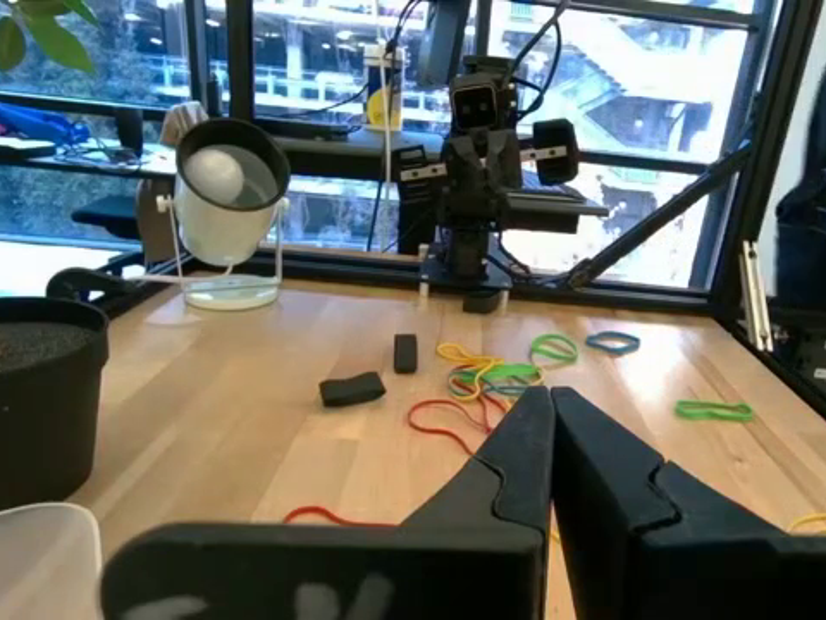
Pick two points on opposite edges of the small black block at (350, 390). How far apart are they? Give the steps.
Actual size ~ 5.3 cm
Edge pixels: (321, 396), (383, 384)
Size in the image = sqrt((383 - 321)**2 + (396 - 384)**2) = 63 px
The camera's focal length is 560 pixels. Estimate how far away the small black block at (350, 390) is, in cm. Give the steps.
Distance from the camera = focal length * actual size / size in the image = 560 * 5.3 / 63 = 47.1 cm
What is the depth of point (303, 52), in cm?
284.3
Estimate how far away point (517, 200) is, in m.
1.149
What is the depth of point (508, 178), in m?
0.556
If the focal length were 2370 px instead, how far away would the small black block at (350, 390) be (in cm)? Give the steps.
Distance from the camera = focal length * actual size / size in the image = 2370 * 5.3 / 63 = 199.4 cm
